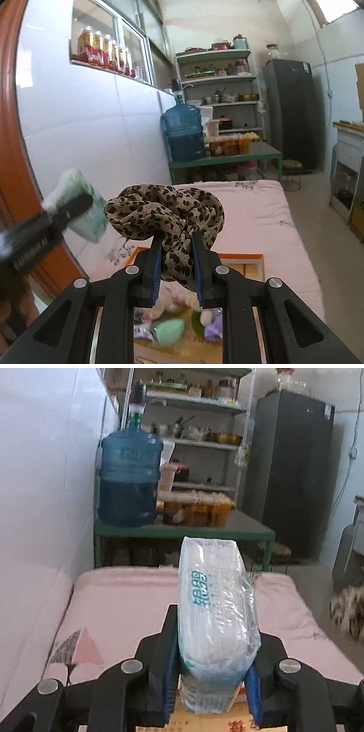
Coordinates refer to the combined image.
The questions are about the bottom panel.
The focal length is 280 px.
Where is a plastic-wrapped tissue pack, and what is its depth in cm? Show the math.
Location: (212, 618)
Edge pixels: (177, 626), (258, 624)
Apparent size = √((258 − 177)² + (626 − 624)²) = 81 px
Actual size ≈ 2.6 cm
Depth = focal length × actual size ÷ apparent size = 280 × 2.6 ÷ 81 = 9.0 cm
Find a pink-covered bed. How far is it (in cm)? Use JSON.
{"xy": [133, 600], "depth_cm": 57.1}
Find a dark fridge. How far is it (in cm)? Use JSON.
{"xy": [290, 468], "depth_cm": 219.7}
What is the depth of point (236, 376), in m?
2.24
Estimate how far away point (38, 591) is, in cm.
37.9
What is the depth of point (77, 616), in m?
0.49
